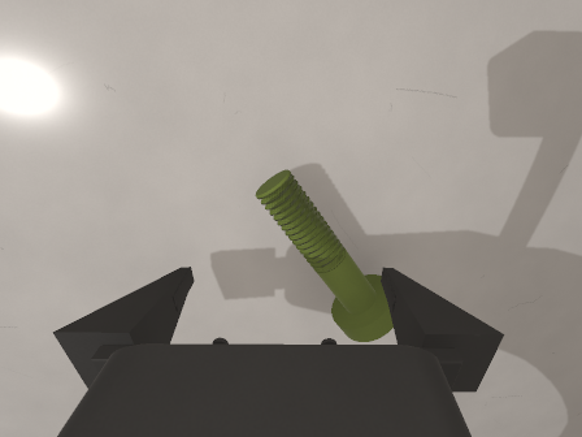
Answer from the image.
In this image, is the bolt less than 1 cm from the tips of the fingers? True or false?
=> False.
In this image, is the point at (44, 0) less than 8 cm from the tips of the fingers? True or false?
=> False.
